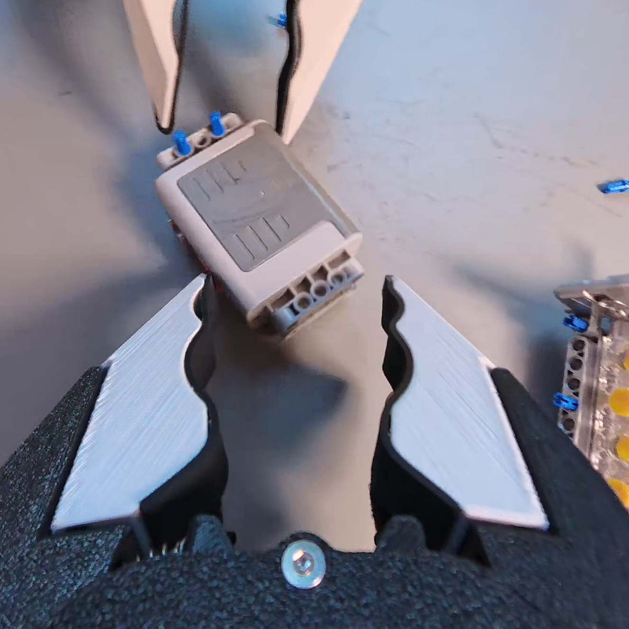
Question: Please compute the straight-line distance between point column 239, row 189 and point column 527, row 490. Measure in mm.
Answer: 129

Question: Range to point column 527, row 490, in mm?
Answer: 66

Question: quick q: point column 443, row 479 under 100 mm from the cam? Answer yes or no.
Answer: Yes.

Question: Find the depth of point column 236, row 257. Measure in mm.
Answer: 137

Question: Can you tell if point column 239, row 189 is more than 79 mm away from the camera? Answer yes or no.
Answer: Yes.

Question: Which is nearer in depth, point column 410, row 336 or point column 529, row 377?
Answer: point column 410, row 336

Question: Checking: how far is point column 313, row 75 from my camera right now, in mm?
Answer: 150

